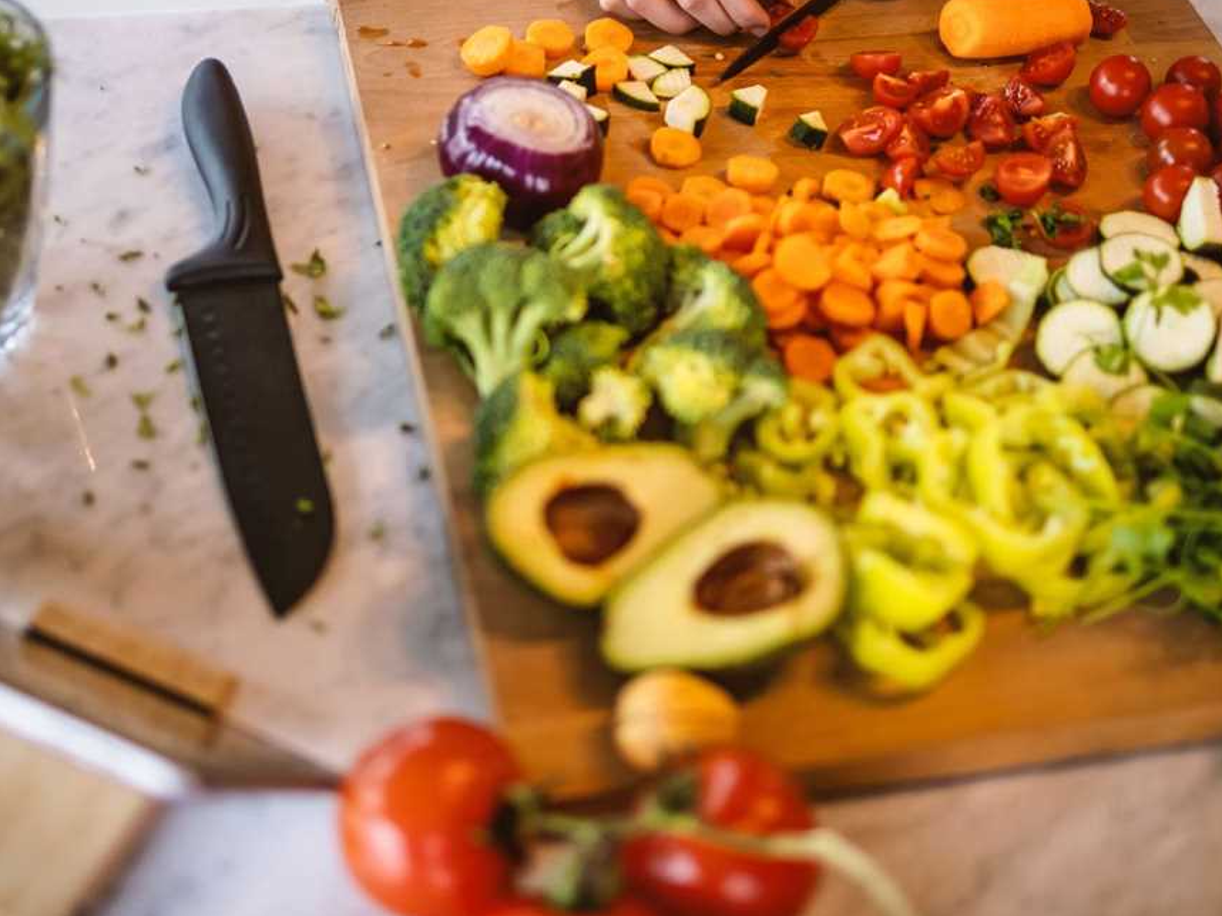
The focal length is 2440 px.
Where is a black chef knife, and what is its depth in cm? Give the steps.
Location: (249, 356)
Endpoints: (205, 60), (288, 607)
Span in pixels = √((288 − 205)² + (607 − 60)²) = 553 px
Physical span ≈ 24.3 cm
Depth = focal length × physical span ÷ span in pixels = 2440 × 24.3 ÷ 553 = 107.2 cm
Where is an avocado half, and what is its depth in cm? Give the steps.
Location: (731, 591)
Endpoints: (600, 646), (839, 544)
Span in pixels = √((839 − 600)² + (646 − 544)²) = 260 px
Physical span ≈ 10.2 cm
Depth = focal length × physical span ÷ span in pixels = 2440 × 10.2 ÷ 260 = 95.7 cm
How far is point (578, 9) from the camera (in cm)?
129.6
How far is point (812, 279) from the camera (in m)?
1.11
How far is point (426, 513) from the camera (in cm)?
105.9
